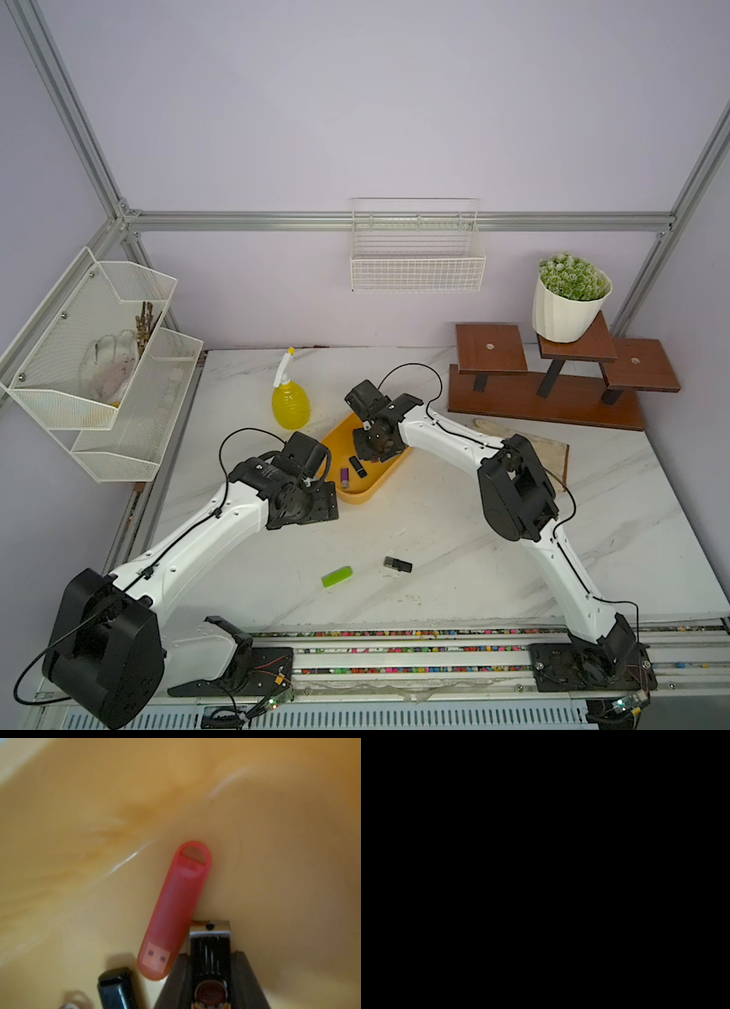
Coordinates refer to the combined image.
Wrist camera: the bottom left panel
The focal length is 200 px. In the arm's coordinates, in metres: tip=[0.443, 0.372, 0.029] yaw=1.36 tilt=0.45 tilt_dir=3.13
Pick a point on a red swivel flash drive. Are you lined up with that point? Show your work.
Red swivel flash drive: at (210, 954)
Where the gripper would land: (210, 964)
Gap right in the image ~ 0.001 m
Gap up in the image ~ 0.010 m
Image right, in the arm's axes = (cos(yaw), sin(yaw)) = (cos(1.36), sin(1.36)) = (0.209, 0.978)
Image up, in the arm's axes = (-sin(yaw), cos(yaw)) = (-0.978, 0.209)
Move = gap right * image right + gap up * image up = 0.001 * (0.209, 0.978) + 0.010 * (-0.978, 0.209) = (-0.010, 0.003) m
Goal = tip + move = (0.443, 0.372) + (-0.010, 0.003) = (0.433, 0.375) m
Length of the move = sqrt((-0.010)**2 + 0.003**2) = 0.010 m
Lined up (within 0.02 m)? 0.010 < 0.02, so yes
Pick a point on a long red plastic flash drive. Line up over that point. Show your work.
Long red plastic flash drive: at (177, 902)
Where the gripper would land: (210, 964)
Gap right in the image ~ -0.015 m
Gap up in the image ~ 0.028 m
Image right, in the arm's axes = (cos(yaw), sin(yaw)) = (cos(1.36), sin(1.36)) = (0.209, 0.978)
Image up, in the arm's axes = (-sin(yaw), cos(yaw)) = (-0.978, 0.209)
Move = gap right * image right + gap up * image up = -0.015 * (0.209, 0.978) + 0.028 * (-0.978, 0.209) = (-0.031, -0.009) m
Goal = tip + move = (0.443, 0.372) + (-0.031, -0.009) = (0.412, 0.363) m
Length of the move = sqrt((-0.031)**2 + (-0.009)**2) = 0.032 m
Lined up before moving (within 0.02 m)? 0.032 >= 0.02, so no
